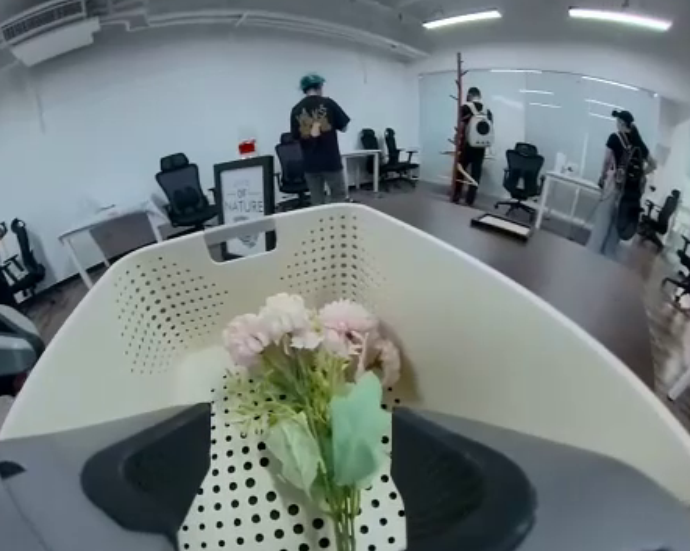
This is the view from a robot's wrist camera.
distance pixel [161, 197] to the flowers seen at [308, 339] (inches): 137
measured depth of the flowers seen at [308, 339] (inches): 7
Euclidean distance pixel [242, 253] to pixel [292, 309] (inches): 13
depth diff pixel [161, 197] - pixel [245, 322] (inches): 91
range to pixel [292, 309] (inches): 7
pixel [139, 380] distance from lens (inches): 6
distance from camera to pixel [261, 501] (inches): 5
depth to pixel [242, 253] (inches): 18
